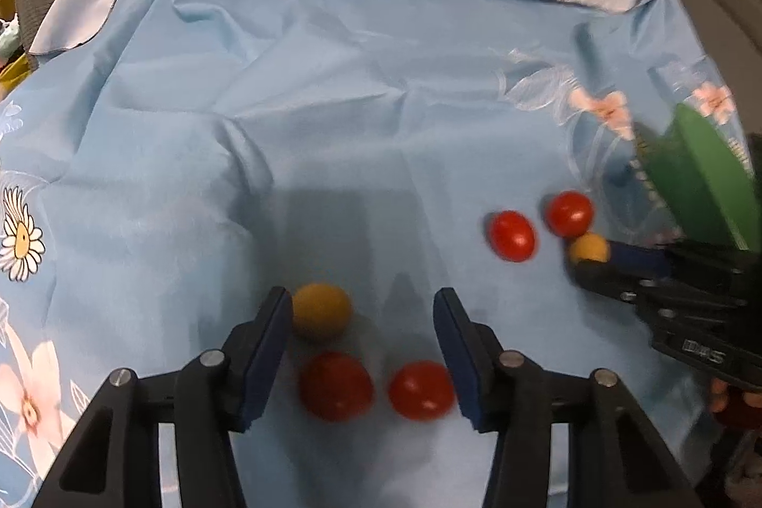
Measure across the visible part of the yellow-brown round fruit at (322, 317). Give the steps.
Physical span ≈ 2.4 cm
Endpoints: (321, 283), (323, 340)
Span in pixels = √((323 - 321)² + (340 - 283)²) = 57 px
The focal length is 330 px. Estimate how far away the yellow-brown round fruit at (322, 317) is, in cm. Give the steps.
Depth = focal length · physical span / span in pixels = 330 · 2.4 / 57 = 13.9 cm
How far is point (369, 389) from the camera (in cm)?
11.8
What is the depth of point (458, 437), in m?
0.121
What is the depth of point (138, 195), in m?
0.136
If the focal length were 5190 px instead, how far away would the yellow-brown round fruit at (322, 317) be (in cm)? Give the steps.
Depth = focal length · physical span / span in pixels = 5190 · 2.4 / 57 = 218.5 cm
